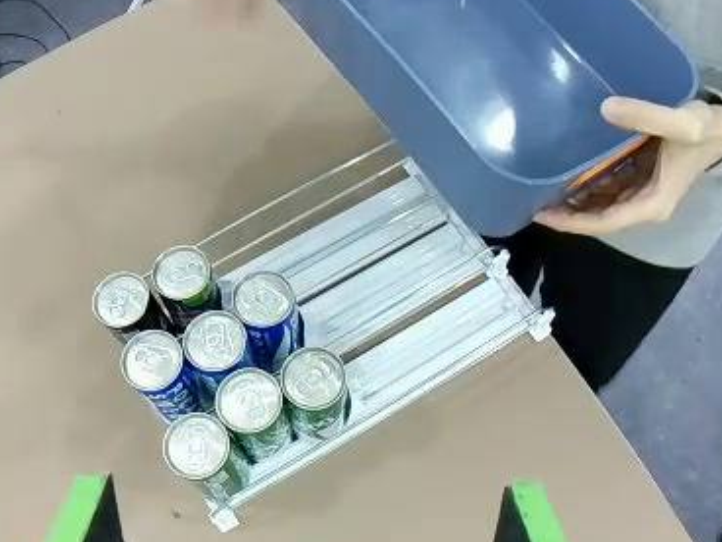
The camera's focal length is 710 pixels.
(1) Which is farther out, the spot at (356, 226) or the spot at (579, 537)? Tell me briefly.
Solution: The spot at (356, 226).
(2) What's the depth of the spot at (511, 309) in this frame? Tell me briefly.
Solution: It's 71.2 cm away.
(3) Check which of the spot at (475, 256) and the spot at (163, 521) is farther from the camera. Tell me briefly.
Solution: My answer is the spot at (475, 256).
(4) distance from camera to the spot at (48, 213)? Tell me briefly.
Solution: Around 76.3 cm.
